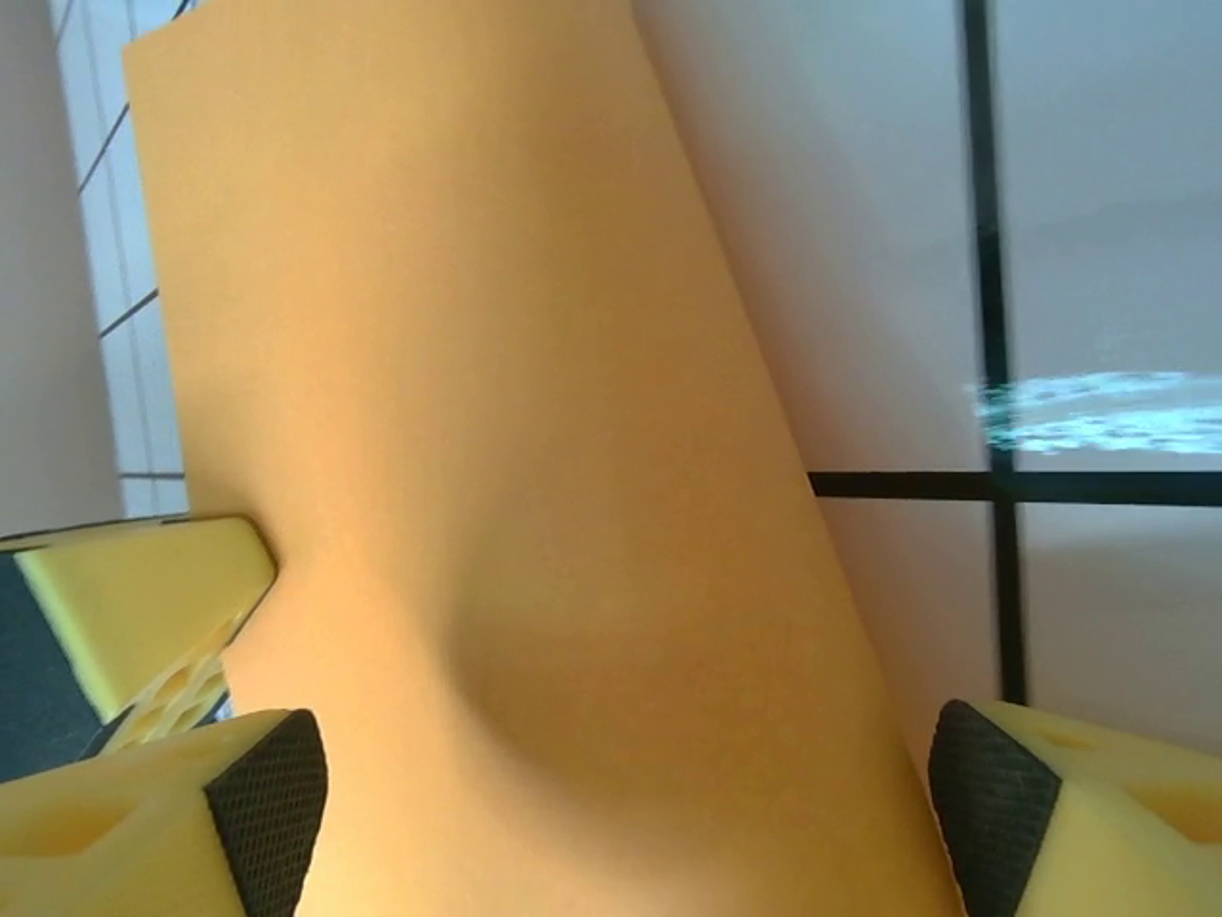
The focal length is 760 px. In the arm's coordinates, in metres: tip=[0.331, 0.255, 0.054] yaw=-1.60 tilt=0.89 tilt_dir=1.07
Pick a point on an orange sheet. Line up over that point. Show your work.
Orange sheet: at (558, 616)
Spot straight below the gripper: (744, 692)
Error right in the picture ≈ -0.027 m
Error up in the picture ≈ 0.008 m
Picture right, in the arm's axes = (cos(yaw), sin(yaw)) = (cos(-1.60), sin(-1.60)) = (-0.029, -1.000)
Picture up, in the arm's axes = (-sin(yaw), cos(yaw)) = (1.000, -0.029)
Move = error right × picture right + error up × picture up = -0.027 × (-0.029, -1.000) + 0.008 × (1.000, -0.029) = (0.009, 0.027) m
New position = tip + move = (0.331, 0.255) + (0.009, 0.027) = (0.340, 0.282) m
Distance to move = √(0.009² + 0.027²) = 0.028 m
Lined up before the move (within 0.02 m)? 0.028 ≥ 0.02, so no
